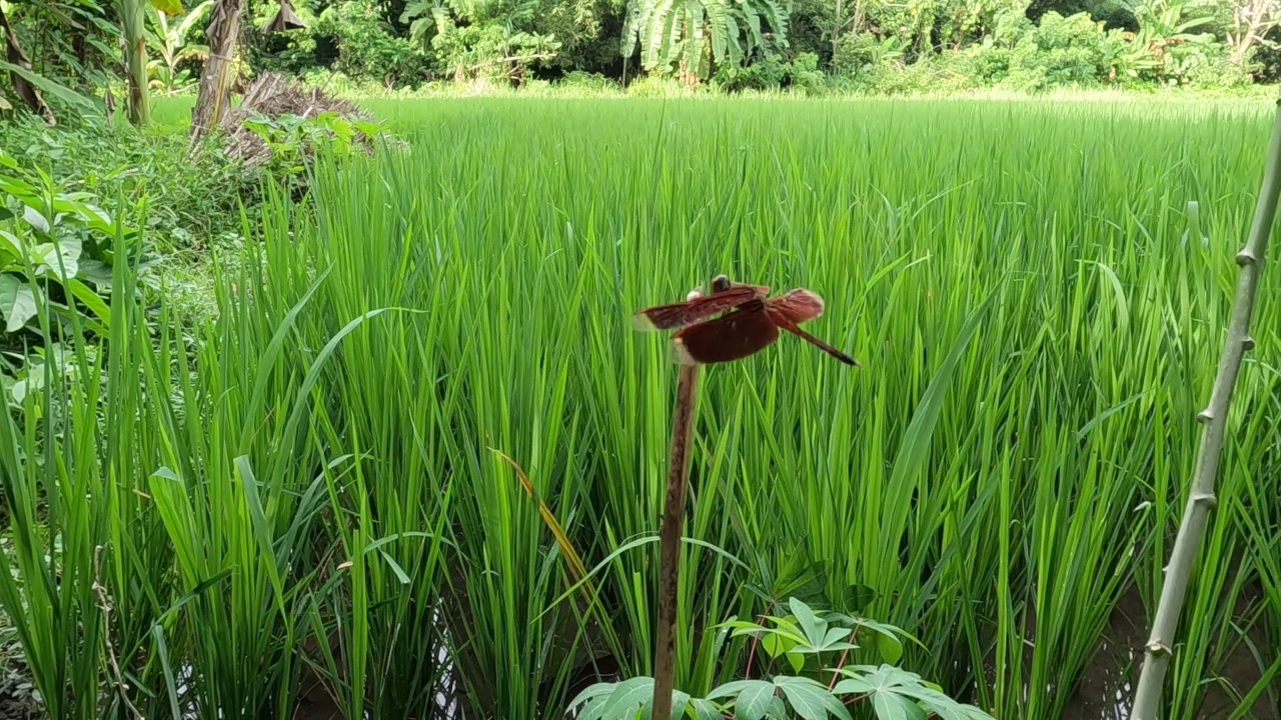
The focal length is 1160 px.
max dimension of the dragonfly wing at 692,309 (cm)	3.4
